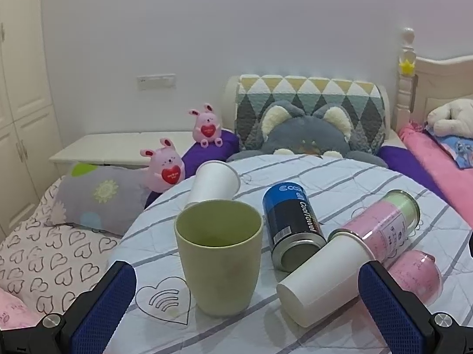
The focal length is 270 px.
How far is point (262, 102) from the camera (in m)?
1.14
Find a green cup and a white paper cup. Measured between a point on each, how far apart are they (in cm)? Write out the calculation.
Green cup: pixel (218, 234), depth ≈ 27.3 cm
White paper cup: pixel (325, 281), depth ≈ 22.9 cm
Offset in the image plane ≈ 10.8 cm
Depth offset = 27.3 − 22.9 = 4.4 cm
Total distance = √(offset in the image plane² + depth offset²) = √(10.8² + 4.4²) = 11.7 cm
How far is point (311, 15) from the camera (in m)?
1.05
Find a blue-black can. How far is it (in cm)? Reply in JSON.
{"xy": [296, 238], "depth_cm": 28.5}
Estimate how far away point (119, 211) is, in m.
1.01
